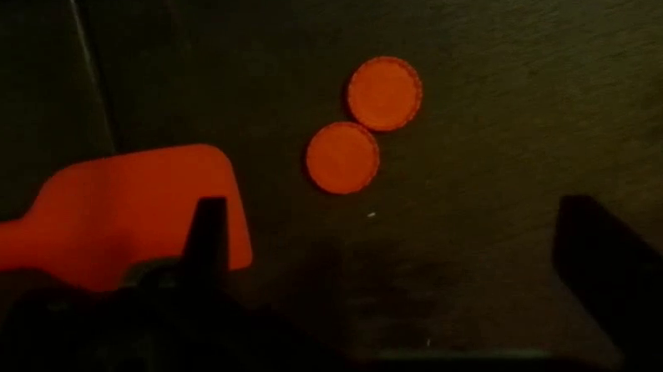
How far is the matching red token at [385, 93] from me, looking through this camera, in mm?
262 millimetres
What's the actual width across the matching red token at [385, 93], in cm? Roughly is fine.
3 centimetres
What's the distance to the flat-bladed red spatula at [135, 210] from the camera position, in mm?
265 millimetres
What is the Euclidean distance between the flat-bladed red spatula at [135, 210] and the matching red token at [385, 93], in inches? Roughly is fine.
5 inches
